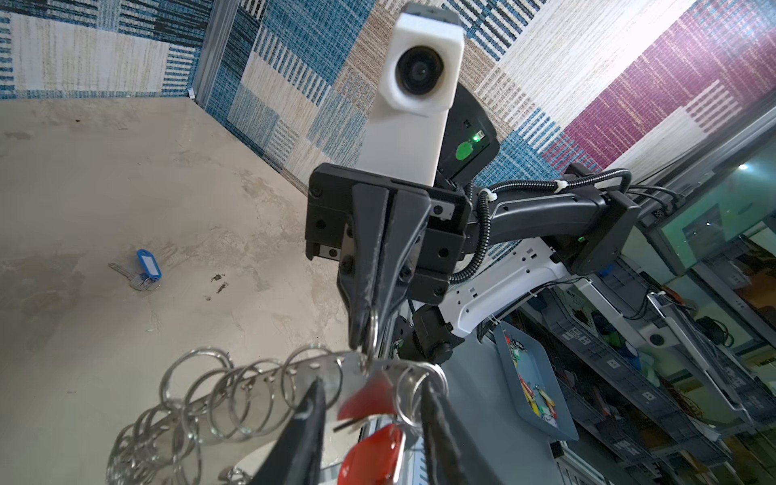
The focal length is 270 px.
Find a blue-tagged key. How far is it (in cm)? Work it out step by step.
Pixel: (149, 265)
Opposite edges: (142, 249), (156, 279)
Span in the image = sqrt((156 - 142)^2 + (279 - 249)^2) = 33 px
True span ≈ 4.7 cm
Distance = focal length * true span / span in the image = 270 * 4.7 / 33 = 38.5 cm
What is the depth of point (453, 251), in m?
0.182
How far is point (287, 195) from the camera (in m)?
0.696
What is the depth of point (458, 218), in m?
0.176
